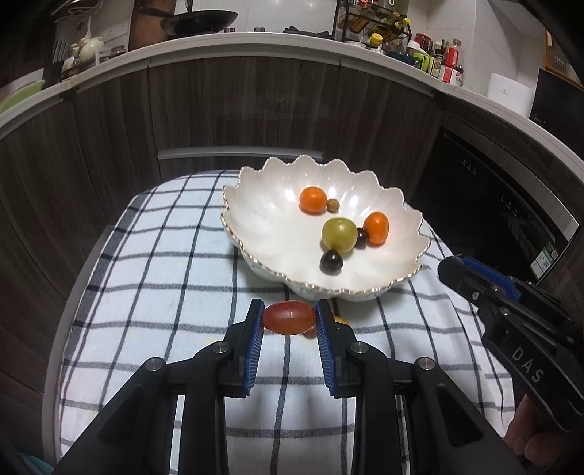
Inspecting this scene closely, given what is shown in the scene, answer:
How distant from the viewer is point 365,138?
66.9 cm

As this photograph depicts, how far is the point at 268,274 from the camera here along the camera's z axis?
215mm

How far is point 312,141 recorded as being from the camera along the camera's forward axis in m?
0.677

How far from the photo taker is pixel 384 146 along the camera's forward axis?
2.261ft

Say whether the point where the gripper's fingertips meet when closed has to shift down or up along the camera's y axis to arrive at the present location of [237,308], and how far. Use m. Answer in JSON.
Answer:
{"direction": "down", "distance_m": 0.031}

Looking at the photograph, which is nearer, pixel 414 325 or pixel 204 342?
pixel 204 342

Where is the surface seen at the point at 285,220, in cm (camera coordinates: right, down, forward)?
(-0.6, -4.4, 34.5)

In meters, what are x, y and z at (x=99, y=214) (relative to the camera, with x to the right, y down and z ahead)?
(-0.879, -0.158, 0.753)

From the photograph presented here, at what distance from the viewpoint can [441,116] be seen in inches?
21.66

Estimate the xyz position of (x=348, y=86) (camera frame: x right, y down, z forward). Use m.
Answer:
(0.179, -0.494, 0.536)

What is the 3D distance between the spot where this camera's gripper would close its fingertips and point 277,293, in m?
0.131

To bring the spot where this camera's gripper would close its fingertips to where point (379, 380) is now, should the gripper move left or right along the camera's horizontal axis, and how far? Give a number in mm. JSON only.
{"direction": "right", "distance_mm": 28}

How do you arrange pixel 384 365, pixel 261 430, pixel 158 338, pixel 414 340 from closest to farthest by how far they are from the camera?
pixel 384 365 < pixel 261 430 < pixel 158 338 < pixel 414 340

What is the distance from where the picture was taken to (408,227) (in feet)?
0.988

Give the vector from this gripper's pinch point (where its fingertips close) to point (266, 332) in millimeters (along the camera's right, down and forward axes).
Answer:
(-24, 53, 93)

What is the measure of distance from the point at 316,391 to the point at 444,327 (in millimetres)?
189

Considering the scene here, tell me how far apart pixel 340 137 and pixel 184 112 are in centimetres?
51.6

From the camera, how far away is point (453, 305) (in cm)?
25.5

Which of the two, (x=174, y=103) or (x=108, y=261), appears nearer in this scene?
(x=108, y=261)

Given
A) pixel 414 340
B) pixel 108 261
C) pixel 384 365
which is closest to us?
pixel 384 365

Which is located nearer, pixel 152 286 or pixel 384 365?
pixel 384 365

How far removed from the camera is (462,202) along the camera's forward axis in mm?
533

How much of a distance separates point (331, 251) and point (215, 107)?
23.29 inches

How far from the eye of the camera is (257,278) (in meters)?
0.271

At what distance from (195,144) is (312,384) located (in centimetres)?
74.1

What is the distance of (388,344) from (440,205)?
2.101 ft

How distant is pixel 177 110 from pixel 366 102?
1.970 feet
